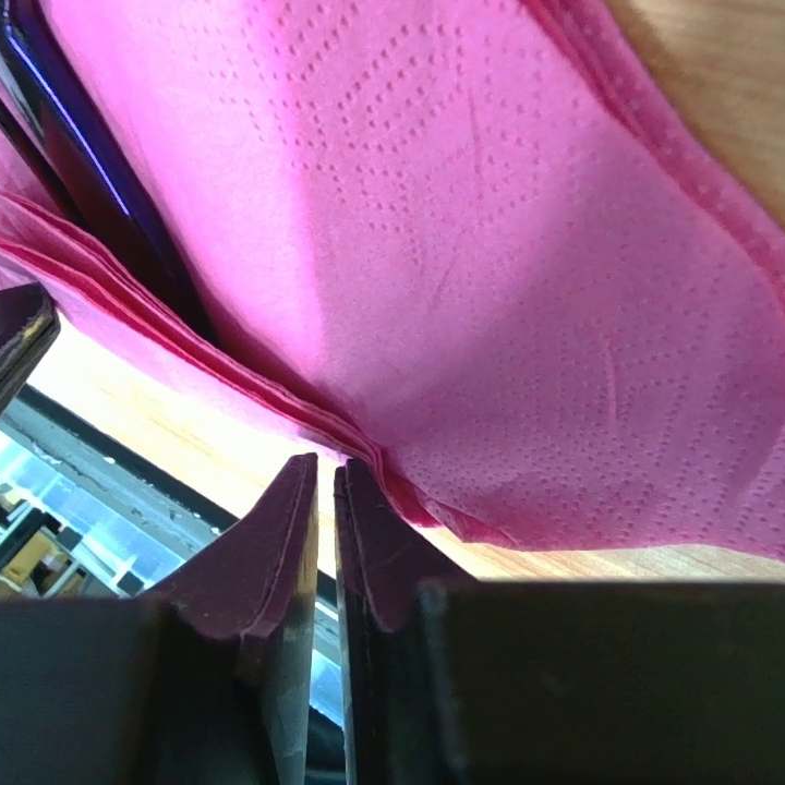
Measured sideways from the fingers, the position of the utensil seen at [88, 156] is 1.5 inches left.
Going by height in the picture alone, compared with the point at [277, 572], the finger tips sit higher.
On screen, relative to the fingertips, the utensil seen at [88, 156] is higher.
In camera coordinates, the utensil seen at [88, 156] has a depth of 4.4 inches.
